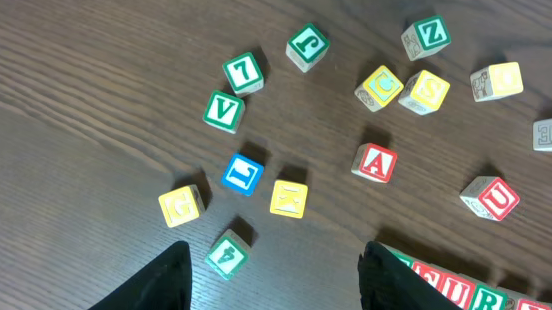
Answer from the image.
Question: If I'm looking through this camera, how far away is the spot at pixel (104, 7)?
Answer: Around 13.0 inches

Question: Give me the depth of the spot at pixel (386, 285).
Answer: Around 3.0 inches

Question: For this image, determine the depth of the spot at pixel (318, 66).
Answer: Around 13.1 inches

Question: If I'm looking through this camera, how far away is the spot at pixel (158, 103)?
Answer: Around 12.9 inches

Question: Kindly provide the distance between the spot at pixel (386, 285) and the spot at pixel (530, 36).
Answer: Around 15.5 inches

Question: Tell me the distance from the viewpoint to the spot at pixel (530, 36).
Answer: Around 13.4 inches

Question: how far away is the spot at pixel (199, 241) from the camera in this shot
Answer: Around 12.7 inches

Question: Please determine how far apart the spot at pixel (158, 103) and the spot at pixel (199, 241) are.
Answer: Around 5.7 inches

